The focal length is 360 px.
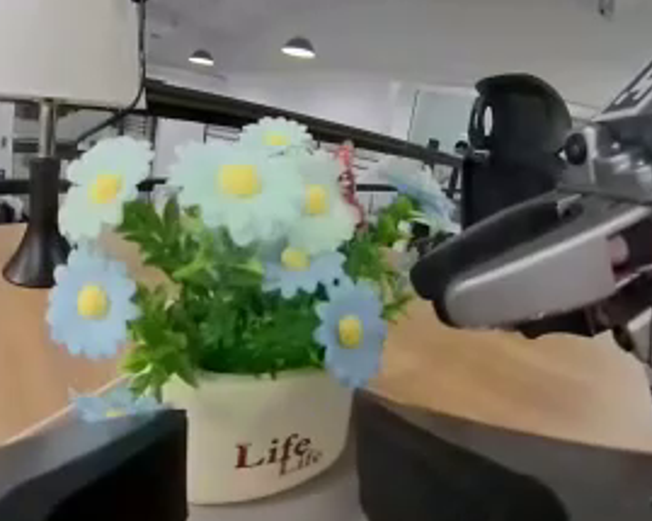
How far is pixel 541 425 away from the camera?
0.295 m

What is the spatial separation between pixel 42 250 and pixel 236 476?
32.7cm

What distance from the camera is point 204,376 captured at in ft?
0.452

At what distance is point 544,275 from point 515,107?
2.354ft

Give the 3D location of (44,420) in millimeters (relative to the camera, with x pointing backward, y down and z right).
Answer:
(-177, 105, -169)

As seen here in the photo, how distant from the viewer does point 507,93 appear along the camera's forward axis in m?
0.714

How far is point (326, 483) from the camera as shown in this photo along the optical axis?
0.641 feet

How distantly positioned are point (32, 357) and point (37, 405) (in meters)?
0.058

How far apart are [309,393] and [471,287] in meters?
0.083

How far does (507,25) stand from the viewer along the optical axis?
4.317 metres

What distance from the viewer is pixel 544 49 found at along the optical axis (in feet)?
13.930

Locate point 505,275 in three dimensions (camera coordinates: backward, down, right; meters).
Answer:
(-0.150, 0.007, 0.075)

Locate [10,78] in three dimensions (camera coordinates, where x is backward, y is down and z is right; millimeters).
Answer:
(-196, -141, -239)

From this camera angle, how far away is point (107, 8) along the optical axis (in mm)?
237

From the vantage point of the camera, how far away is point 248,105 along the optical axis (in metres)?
0.914

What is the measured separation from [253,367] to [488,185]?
80.8cm

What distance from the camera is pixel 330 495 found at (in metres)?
0.189
